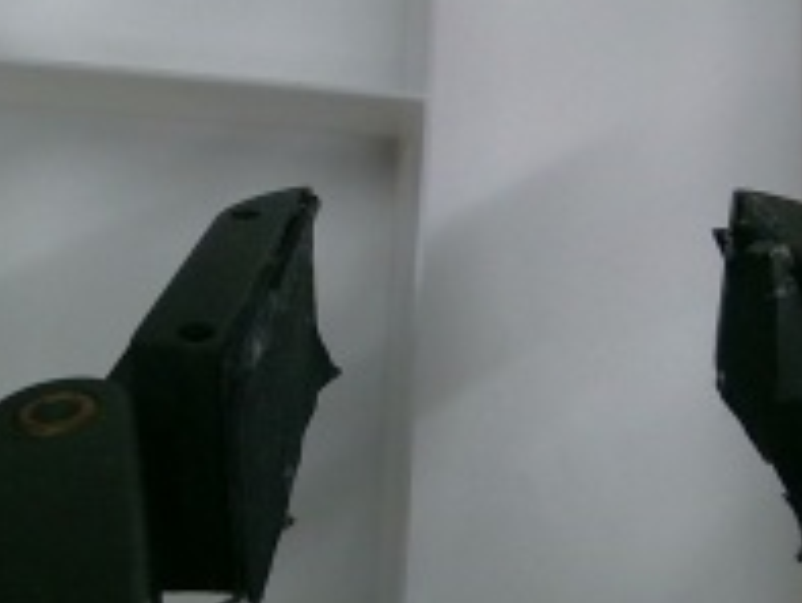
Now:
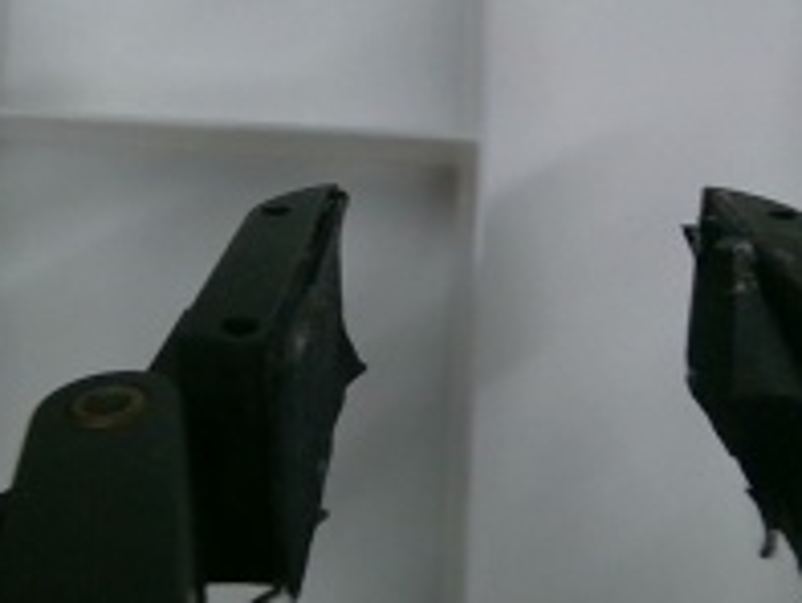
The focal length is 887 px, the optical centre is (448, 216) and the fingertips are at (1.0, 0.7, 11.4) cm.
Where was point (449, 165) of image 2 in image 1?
[394, 134]
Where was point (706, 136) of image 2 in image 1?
[642, 127]
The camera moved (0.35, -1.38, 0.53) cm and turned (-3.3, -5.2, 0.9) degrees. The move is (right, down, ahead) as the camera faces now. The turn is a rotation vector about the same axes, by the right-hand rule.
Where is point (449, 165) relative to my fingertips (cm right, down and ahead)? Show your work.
In image 1: (394, 134)
Lens distortion: small
Corrected for the turn = (394, 134) rotated by (3.3, 5.2, -0.9) degrees = (473, 83)
Disparity in y = 83 − 165 = -82 px
Pixels from centre = 83 − 216 = -133 px
Depth = (focal length × move down − pixels from centre × move ahead) / disparity = (887 × (-1.38) − (-133) × 0.53) / (-82) = (-1224.06 − (-70.49)) / (-82) = -1153.57 / (-82) = 14.1 cm
Right of the camera = (x − centre x) × depth / focal length = (449 − 448) × 14.1 / 887 = 0.0 cm
Down from the camera = (y − centre y) × depth / focal length = (165 − 216) × 14.1 / 887 = -0.8 cm
Offset = (right, down, depth) − fingertips = (0.0, -0.8, 14.1) − (1.0, 0.7, 11.4) = (-1.0, -1.5, 2.7) cm
Between the fingers? no
